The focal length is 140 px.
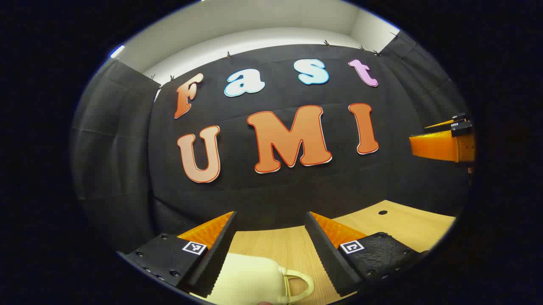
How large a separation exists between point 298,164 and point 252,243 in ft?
1.95

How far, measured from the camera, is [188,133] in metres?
0.72

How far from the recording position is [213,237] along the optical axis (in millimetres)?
85

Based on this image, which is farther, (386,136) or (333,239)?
(386,136)

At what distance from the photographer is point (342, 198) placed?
0.65 m

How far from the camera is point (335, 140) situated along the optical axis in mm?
646

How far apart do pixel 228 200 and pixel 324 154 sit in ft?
1.92

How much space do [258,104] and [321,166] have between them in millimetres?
493

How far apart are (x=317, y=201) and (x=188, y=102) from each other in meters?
1.06

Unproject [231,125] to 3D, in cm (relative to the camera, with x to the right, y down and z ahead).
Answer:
(-20.9, -18.0, 68.8)

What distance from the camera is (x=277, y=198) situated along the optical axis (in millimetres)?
677

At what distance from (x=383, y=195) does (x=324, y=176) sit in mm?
498

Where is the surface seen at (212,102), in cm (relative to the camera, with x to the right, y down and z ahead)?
(-34.8, -36.0, 70.1)

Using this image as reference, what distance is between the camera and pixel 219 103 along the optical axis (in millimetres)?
696

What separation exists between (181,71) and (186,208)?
1.22m

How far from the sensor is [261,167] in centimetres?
66.5

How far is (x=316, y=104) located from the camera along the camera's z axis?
65.1 centimetres

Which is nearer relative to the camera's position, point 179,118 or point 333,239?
point 333,239

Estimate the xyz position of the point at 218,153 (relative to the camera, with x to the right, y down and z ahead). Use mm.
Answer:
(-283, -13, 695)

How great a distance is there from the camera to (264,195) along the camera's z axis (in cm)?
68.1
